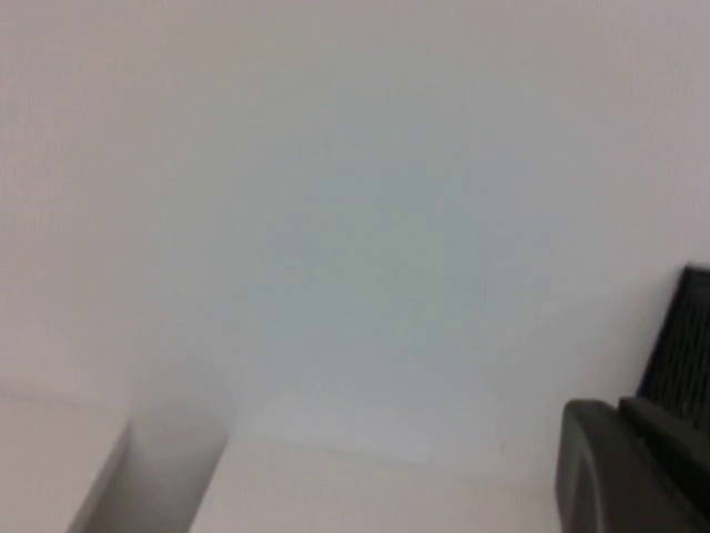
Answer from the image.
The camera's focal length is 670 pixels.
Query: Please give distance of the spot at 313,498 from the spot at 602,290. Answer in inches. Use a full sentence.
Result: The distance of the spot at 313,498 from the spot at 602,290 is about 11.9 inches.
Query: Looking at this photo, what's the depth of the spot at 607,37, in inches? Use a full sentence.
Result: Relative to the camera, the spot at 607,37 sits at a depth of 18.2 inches.
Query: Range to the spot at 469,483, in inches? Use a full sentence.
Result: In camera coordinates, the spot at 469,483 has a depth of 25.6 inches.
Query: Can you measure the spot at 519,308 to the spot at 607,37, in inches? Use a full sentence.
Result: A straight line from the spot at 519,308 to the spot at 607,37 would be 8.4 inches long.
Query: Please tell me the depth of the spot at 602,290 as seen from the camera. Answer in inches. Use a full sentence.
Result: The distance from the camera to the spot at 602,290 is 21.2 inches.
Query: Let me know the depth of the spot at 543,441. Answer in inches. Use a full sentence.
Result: The camera is separated from the spot at 543,441 by 24.0 inches.
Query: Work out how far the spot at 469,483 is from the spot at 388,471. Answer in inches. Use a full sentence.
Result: From the spot at 469,483 to the spot at 388,471 it is 3.1 inches.
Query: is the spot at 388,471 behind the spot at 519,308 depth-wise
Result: yes
